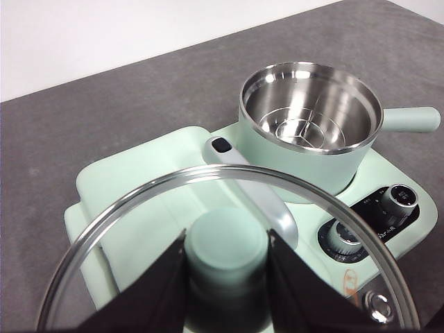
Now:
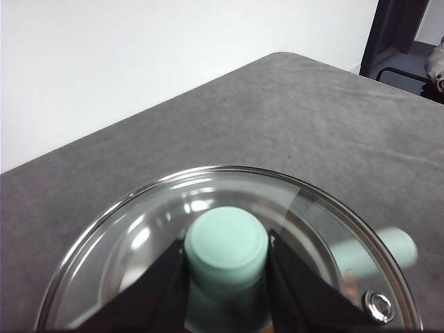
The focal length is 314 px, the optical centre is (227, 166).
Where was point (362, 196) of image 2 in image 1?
hidden
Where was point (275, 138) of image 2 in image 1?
[349, 64]
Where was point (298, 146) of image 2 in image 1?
[368, 72]
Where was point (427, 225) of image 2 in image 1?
out of view
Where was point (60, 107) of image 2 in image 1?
[184, 16]
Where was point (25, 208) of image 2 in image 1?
[158, 84]
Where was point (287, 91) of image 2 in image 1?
[367, 28]
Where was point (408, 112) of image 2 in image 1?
out of view
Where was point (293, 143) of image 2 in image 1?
[364, 69]
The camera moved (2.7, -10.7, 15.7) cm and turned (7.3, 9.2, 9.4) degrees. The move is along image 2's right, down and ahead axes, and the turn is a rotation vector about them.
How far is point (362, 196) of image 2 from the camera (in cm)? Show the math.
Match in image 1: hidden, so can't triangulate
Depth by eye ≈ 45.8 cm
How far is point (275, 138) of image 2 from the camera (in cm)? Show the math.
Match in image 1: (349, 64)
Lens distortion: small
Corrected for the turn = (349, 64) rotated by (-7.3, -9.2, -9.4) degrees = (278, 97)
Disparity in y = 97 − 138 = -41 px
Pixels from centre = 97 − 166 = -69 px
Depth = (focal length × move down − pixels from centre × move ahead) / disparity = (314 × (-10.7) − (-69) × 15.7) / (-41) = (-3359.8 − (-1083.3)) / (-41) = -2276.5 / (-41) = 55.5 cm
